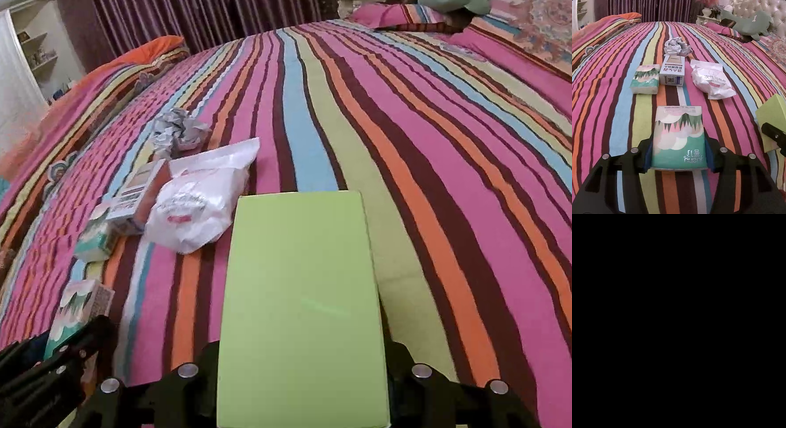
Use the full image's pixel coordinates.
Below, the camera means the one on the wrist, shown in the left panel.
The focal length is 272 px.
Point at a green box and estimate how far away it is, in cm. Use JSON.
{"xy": [301, 313], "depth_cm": 8.0}
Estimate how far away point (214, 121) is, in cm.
33.8
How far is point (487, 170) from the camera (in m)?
0.188
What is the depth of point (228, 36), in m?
1.861
